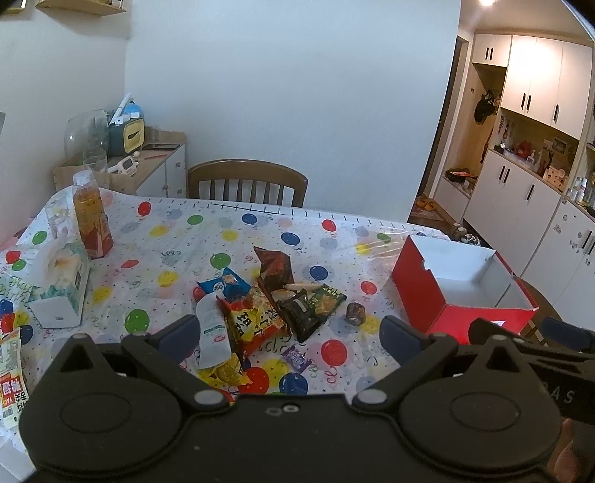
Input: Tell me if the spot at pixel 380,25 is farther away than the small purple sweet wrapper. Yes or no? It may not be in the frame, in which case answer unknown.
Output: yes
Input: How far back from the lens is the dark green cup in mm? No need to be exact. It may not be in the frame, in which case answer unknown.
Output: unknown
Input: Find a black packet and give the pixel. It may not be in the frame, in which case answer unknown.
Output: 300,316
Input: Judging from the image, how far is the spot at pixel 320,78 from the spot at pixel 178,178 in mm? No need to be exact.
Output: 788 mm
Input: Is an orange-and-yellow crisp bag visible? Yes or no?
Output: yes
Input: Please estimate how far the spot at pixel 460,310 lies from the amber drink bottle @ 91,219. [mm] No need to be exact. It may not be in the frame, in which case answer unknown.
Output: 687 mm
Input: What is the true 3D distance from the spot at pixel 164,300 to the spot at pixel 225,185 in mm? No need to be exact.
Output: 667 mm
